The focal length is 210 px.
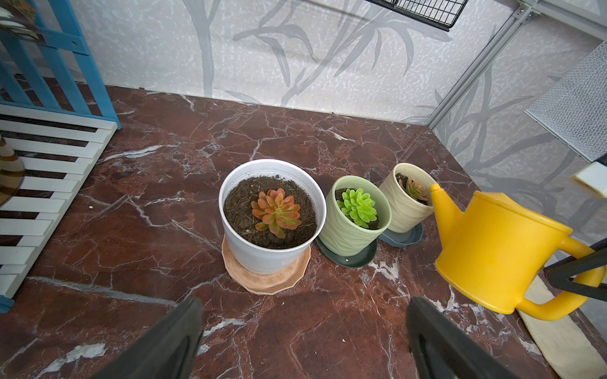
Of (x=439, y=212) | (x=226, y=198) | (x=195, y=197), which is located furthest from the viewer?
(x=195, y=197)

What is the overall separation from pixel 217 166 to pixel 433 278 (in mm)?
465

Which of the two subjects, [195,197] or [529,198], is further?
[529,198]

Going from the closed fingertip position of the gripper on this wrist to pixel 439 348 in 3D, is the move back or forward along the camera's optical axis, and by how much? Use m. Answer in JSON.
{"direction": "back", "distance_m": 0.023}

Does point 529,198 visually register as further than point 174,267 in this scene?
Yes

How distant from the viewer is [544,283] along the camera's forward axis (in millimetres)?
476

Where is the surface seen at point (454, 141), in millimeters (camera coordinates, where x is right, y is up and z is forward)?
(563, 164, 783)

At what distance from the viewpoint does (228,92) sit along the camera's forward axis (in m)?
0.559

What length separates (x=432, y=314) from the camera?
0.079m

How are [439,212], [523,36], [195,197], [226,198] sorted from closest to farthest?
[226,198]
[439,212]
[195,197]
[523,36]

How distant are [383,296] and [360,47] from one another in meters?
0.568

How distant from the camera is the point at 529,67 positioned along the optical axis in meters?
0.592

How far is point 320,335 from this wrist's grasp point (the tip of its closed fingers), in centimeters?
24.6

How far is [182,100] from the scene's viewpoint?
49.2 cm

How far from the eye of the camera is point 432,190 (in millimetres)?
348

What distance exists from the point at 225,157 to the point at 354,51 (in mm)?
438

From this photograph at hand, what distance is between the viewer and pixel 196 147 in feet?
1.390

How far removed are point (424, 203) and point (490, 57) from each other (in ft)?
1.957

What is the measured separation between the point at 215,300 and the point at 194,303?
8.80 inches

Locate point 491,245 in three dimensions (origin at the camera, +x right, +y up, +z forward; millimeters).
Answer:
(232, -65, 259)

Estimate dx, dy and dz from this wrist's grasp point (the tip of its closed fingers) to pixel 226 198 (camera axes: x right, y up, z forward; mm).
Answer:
(-94, 39, 170)

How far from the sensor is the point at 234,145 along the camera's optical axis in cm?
45.7

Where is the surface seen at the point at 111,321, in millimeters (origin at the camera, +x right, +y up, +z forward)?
(-217, -141, 242)

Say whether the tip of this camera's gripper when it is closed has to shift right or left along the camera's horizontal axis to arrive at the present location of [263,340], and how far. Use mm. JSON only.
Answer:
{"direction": "left", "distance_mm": 49}

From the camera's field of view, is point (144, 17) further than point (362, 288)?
Yes

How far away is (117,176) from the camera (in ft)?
1.120

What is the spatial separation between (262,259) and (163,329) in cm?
15.9
